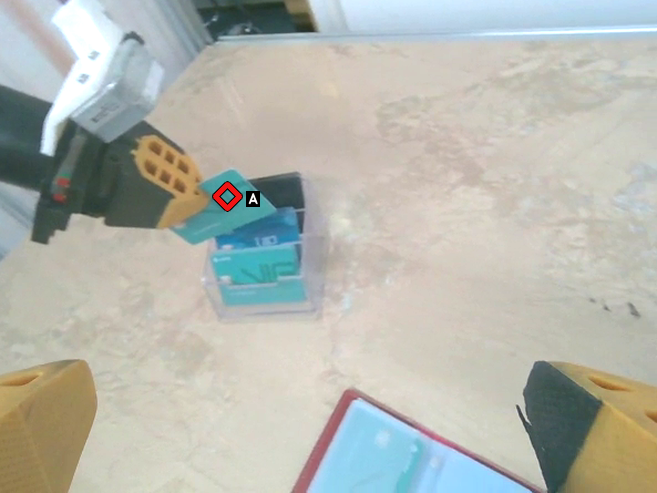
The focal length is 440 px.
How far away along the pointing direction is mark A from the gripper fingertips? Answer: 22.7 cm
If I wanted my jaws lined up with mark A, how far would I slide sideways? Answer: 6.2 cm left
